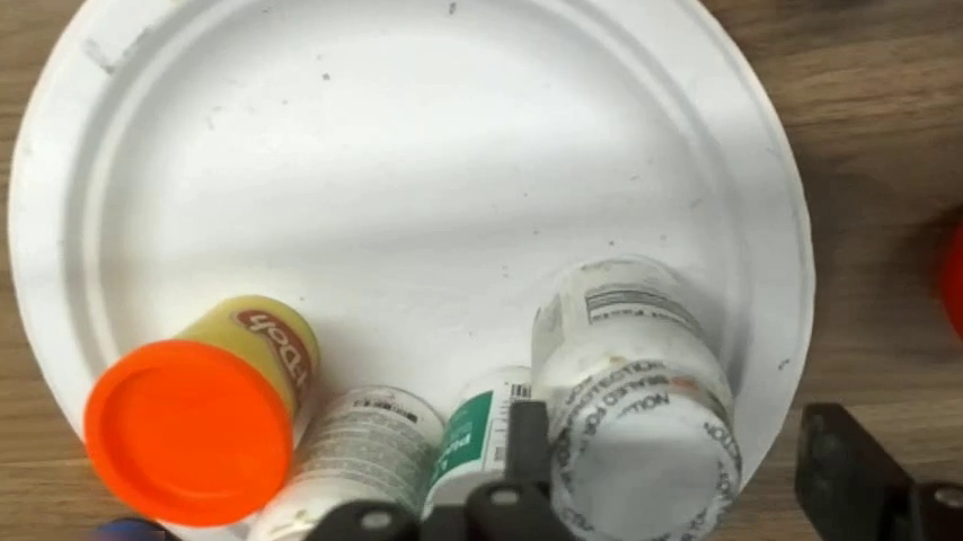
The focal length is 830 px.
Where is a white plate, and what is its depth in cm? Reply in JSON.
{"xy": [411, 131], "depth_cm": 22.5}
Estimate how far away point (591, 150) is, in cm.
22.4
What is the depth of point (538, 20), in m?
0.206
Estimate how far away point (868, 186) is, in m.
0.226
